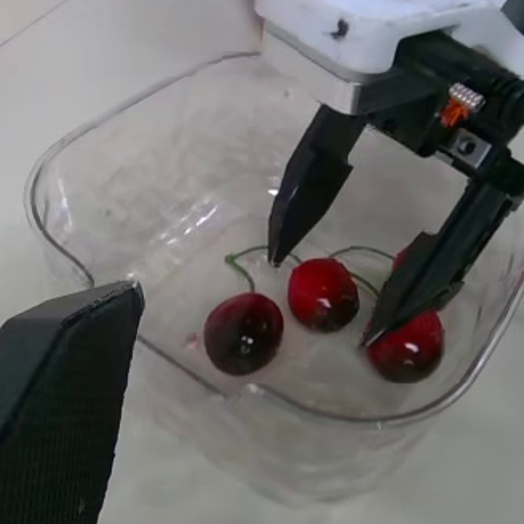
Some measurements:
Operator: I'd like to know the width of the cherry at (321, 286). Give it in centimetres.
Robot: 2.8 cm.
Operator: Tell me the distance between the camera and the cherry at (321, 286). Give it in centimetres.
Robot: 24.9 cm.
